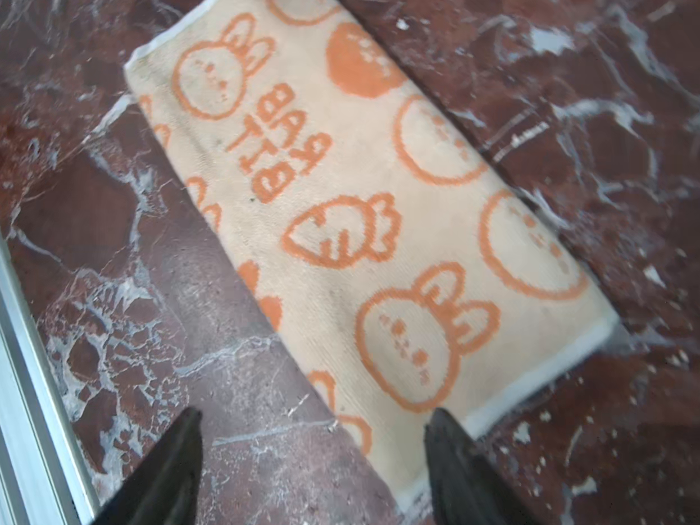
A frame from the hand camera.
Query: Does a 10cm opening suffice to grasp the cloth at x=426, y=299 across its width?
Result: Nope.
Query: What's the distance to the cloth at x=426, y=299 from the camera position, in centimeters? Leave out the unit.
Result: 18
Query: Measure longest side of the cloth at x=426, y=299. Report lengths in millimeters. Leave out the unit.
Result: 261
